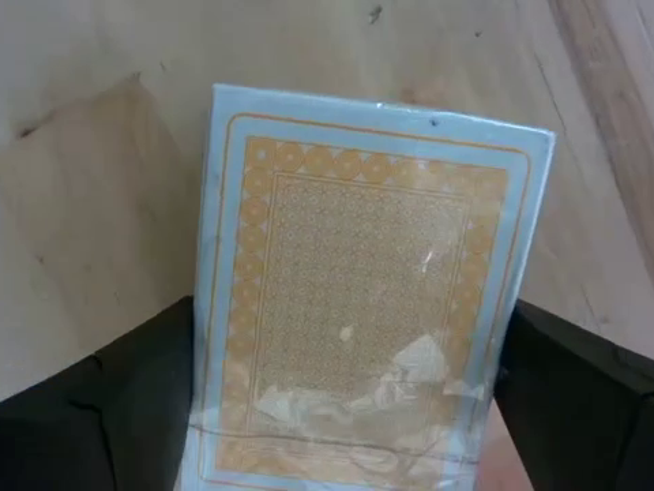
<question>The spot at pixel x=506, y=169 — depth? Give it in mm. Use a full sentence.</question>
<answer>In camera coordinates, the spot at pixel x=506, y=169 has a depth of 82 mm.</answer>
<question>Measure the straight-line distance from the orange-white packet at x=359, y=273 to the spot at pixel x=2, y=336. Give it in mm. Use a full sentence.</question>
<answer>The orange-white packet at x=359, y=273 and the spot at pixel x=2, y=336 sit about 89 mm from each other.</answer>
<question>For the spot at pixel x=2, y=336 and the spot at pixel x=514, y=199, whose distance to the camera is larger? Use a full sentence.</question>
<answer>Of the spot at pixel x=2, y=336 and the spot at pixel x=514, y=199, the one farther from the camera is the spot at pixel x=2, y=336.</answer>
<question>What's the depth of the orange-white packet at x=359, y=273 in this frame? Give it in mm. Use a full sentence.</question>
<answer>The orange-white packet at x=359, y=273 sits 85 mm from the camera.</answer>
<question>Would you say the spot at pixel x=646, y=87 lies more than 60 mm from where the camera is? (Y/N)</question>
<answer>Y</answer>
